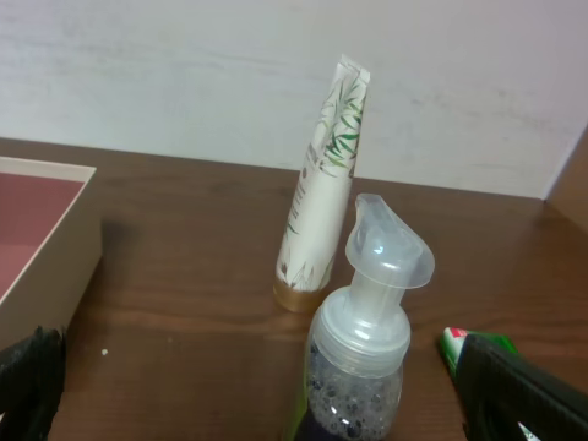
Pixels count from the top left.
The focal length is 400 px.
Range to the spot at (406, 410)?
Depth: 0.291 m.

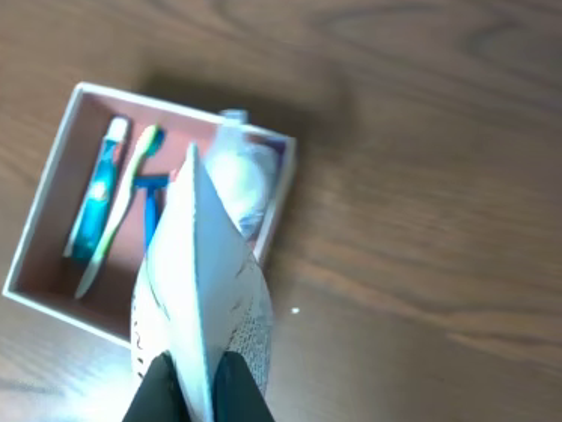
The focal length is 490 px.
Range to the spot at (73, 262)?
Depth: 0.459 m.

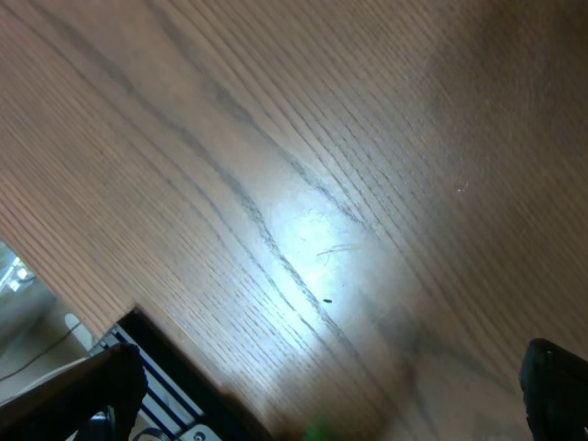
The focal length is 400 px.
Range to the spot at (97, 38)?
Depth: 0.281 m.

